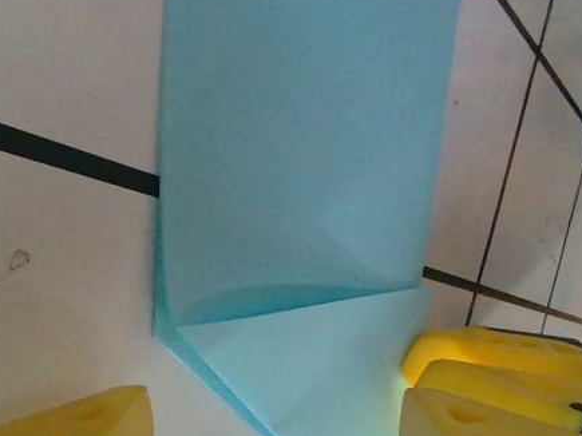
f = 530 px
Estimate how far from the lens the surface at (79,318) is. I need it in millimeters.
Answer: 92 millimeters
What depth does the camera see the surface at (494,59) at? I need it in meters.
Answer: 0.193 meters
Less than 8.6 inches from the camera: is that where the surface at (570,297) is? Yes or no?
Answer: no
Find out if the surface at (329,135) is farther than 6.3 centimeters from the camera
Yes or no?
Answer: yes
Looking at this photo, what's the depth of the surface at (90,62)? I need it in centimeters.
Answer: 8.6 centimeters
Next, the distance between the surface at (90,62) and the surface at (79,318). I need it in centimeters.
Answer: 4.4 centimeters
